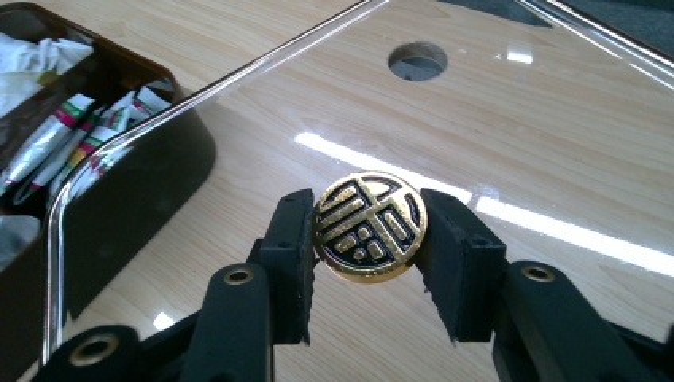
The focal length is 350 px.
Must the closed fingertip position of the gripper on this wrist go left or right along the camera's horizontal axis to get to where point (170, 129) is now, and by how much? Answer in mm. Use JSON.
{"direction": "left", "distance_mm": 111}

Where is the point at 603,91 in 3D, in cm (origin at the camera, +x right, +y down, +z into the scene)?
(20.0, -7.4, 25.7)

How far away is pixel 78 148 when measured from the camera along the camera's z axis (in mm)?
231

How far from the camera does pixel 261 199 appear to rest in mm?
244

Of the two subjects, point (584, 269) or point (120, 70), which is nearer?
point (584, 269)

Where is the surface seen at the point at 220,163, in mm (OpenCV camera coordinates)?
(-89, -21, 265)

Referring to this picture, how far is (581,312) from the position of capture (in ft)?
0.184

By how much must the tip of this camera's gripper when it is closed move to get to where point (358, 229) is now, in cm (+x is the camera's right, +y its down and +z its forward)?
(-0.3, 0.4, -2.0)

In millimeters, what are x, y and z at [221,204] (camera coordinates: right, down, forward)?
(-81, 10, 246)

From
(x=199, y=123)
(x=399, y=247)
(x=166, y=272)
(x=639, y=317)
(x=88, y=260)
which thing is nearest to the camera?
(x=399, y=247)

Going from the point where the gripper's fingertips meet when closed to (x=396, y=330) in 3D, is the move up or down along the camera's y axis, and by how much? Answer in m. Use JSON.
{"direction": "down", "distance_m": 0.071}

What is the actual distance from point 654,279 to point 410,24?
26.4cm

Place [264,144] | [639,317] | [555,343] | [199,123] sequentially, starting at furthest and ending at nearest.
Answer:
[264,144], [199,123], [639,317], [555,343]

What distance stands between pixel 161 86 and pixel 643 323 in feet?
1.109

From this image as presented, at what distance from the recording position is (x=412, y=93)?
10.94 inches

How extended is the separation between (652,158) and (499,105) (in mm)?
101

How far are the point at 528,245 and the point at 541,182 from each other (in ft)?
0.156

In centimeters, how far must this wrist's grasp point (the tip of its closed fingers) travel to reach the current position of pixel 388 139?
15.5

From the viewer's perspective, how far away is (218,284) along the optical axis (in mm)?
65

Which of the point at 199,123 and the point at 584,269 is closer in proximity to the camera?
the point at 584,269

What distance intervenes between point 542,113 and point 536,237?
0.334 ft

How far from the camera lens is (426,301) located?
0.197 meters

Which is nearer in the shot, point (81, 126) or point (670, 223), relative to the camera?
point (670, 223)

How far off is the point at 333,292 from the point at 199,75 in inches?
9.37

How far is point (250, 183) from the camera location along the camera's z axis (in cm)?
25.2

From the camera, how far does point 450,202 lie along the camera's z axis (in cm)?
8.9

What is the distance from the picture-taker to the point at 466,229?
0.075m
